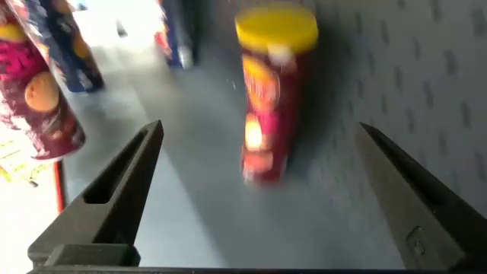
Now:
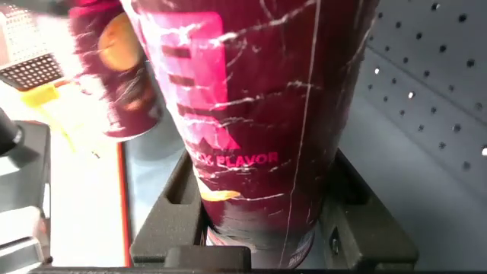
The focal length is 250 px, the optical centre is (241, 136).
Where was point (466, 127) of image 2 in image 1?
hidden
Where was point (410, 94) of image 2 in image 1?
hidden
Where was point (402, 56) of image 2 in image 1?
hidden
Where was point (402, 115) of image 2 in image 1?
hidden
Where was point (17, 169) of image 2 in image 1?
out of view
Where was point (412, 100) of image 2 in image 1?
hidden
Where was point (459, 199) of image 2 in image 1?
[297, 175]
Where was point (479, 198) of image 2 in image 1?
[306, 173]
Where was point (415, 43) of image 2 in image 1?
hidden
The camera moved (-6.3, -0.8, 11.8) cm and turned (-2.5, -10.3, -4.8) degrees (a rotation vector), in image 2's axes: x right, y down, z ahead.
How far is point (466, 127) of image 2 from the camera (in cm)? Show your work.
In image 1: hidden, so can't triangulate
Depth ≈ 21.4 cm
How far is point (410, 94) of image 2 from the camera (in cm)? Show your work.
In image 1: hidden, so can't triangulate
Depth ≈ 25.5 cm
